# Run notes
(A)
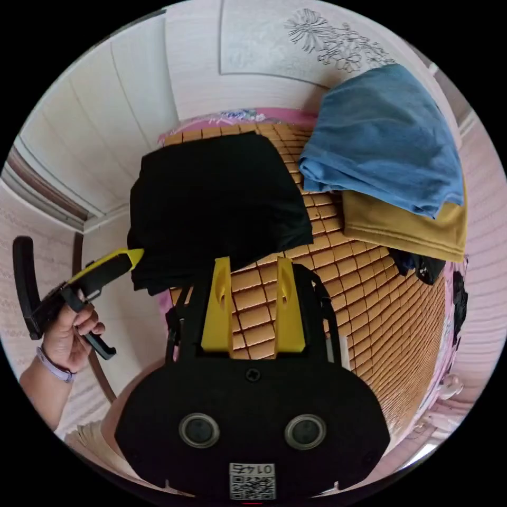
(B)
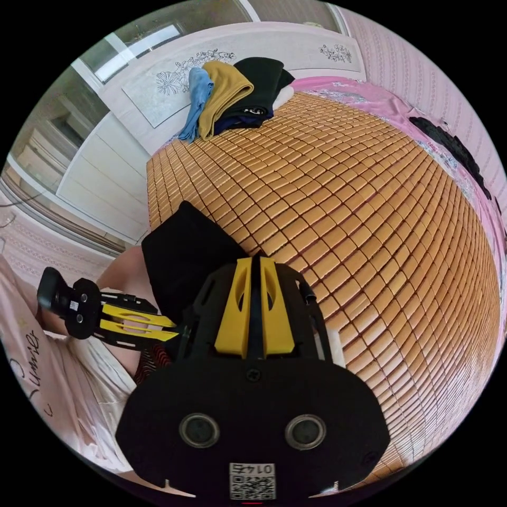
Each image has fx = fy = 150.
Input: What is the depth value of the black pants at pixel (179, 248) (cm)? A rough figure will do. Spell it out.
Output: twenty-seven centimetres
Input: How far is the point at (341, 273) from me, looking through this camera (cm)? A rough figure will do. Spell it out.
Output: eighteen centimetres
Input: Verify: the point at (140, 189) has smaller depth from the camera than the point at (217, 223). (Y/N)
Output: N
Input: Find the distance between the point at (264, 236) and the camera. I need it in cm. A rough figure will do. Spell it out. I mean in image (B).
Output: twenty-three centimetres
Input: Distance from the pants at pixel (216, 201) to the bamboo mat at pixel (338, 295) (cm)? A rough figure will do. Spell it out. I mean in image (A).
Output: twenty-four centimetres
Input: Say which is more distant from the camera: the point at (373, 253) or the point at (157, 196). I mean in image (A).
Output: the point at (373, 253)
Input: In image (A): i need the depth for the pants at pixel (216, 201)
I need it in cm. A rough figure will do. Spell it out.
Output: twenty-one centimetres
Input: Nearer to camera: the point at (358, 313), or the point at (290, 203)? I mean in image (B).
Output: the point at (358, 313)
